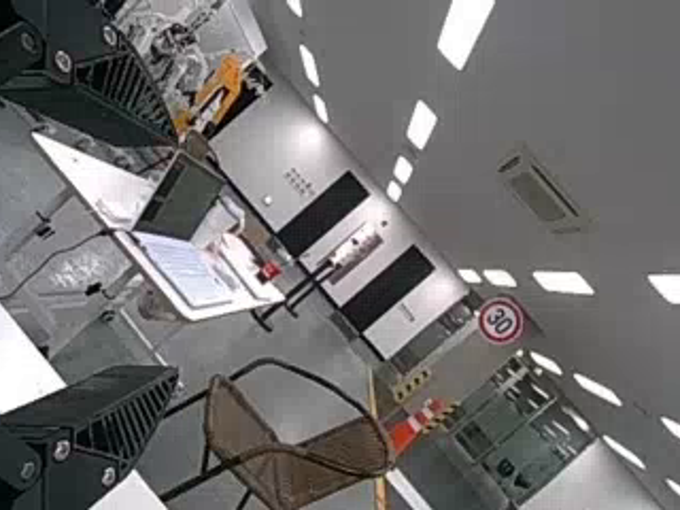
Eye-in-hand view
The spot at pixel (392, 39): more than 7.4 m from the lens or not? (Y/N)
N
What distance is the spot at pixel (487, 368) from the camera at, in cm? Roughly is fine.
770 cm
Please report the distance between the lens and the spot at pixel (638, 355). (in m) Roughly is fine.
4.90 m
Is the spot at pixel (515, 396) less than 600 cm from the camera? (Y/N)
N
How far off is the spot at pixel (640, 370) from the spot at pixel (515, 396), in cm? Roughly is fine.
552 cm
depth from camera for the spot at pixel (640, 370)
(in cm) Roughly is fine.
516 cm
